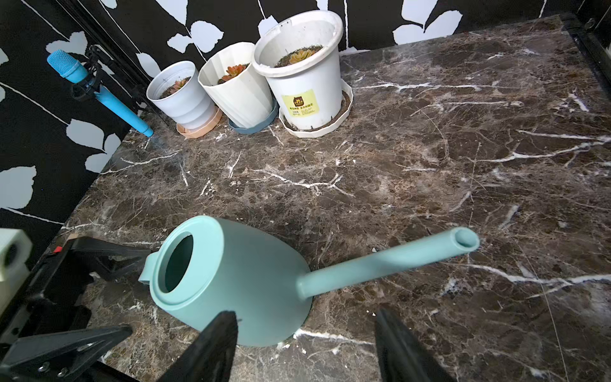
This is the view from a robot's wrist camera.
The camera's distance to the watering can comes out to 17.4cm.
The side of the gripper that the spout at (452,243) is on is the right.
The axial distance from the jaws to the spout at (452,243) is 7.3cm.
The TCP must translate sideways to align with the watering can, by 6.8cm to the left.
